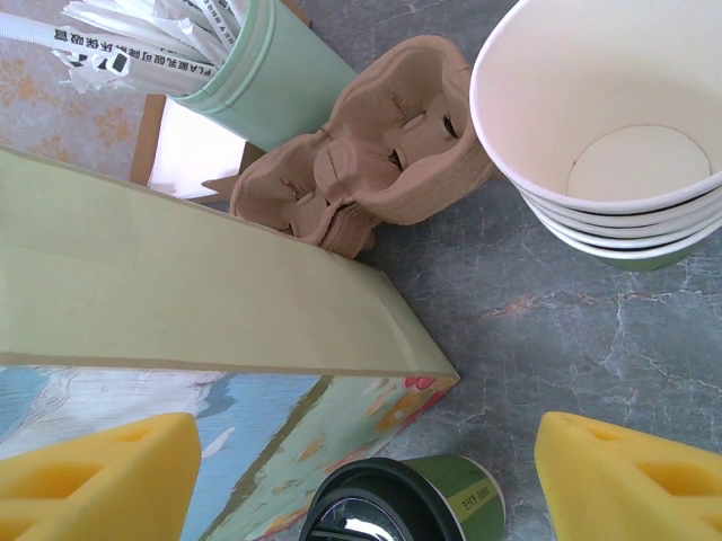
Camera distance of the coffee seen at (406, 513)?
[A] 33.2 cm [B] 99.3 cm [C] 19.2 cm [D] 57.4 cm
[C] 19.2 cm
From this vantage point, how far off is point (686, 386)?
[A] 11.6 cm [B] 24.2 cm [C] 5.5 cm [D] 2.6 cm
[B] 24.2 cm
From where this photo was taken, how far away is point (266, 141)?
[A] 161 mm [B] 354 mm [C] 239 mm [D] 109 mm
[B] 354 mm
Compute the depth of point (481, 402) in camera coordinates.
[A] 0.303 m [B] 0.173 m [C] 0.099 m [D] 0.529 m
[A] 0.303 m
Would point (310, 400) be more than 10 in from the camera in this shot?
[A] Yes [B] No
[B] No
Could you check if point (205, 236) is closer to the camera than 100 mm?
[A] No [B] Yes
[A] No
